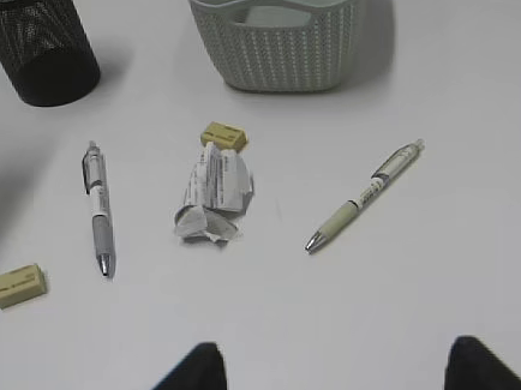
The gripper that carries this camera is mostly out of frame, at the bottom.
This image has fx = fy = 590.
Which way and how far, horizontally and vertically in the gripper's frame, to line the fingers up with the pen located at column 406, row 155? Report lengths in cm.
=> right 6.3cm / down 4.6cm
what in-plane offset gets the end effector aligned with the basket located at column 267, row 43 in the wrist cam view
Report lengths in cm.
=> left 5.0cm / up 3.5cm
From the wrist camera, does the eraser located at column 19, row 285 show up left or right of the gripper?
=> left
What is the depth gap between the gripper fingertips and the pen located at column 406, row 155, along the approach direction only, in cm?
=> 37.2cm
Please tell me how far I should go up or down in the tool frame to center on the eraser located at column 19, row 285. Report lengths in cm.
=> down 11.0cm
